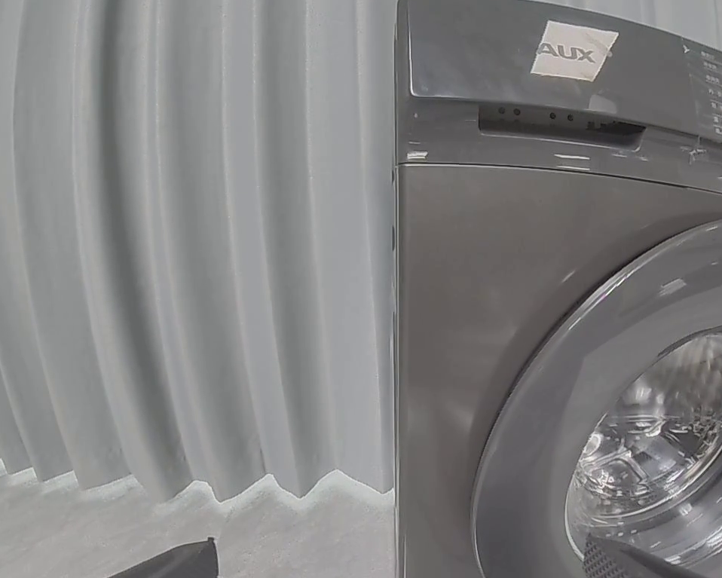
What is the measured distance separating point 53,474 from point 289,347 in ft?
2.827

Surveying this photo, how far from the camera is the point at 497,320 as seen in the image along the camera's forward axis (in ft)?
0.890

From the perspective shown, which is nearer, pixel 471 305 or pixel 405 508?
pixel 471 305

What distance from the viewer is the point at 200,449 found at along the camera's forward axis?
2.911ft

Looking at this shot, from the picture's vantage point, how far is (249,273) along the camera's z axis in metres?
0.812

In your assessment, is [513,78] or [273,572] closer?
[513,78]

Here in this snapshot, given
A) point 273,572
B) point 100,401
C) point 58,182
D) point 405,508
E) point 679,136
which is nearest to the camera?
point 679,136

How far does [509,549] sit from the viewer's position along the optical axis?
28.2cm

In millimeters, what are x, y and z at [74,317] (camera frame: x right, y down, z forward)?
(-705, 49, 853)

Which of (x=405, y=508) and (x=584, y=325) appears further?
(x=405, y=508)

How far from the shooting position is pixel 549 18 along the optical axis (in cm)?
22.6

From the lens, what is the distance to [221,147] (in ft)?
2.589

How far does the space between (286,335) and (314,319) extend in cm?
6.9

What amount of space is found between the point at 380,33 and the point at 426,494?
78.1cm

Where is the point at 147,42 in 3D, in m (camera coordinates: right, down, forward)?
(-0.442, -0.519, 0.704)

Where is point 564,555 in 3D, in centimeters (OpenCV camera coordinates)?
(19.6, 25.4, 29.3)

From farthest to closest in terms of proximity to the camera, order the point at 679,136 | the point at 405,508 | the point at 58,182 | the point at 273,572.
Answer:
the point at 58,182
the point at 273,572
the point at 405,508
the point at 679,136

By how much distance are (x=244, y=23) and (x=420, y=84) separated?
0.659m

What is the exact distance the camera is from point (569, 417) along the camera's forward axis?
25.6 cm

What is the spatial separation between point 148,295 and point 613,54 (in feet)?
2.980

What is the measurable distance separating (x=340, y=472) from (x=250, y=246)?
60.2 cm

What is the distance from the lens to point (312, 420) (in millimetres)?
888

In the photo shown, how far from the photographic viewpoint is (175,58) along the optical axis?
71.4 cm
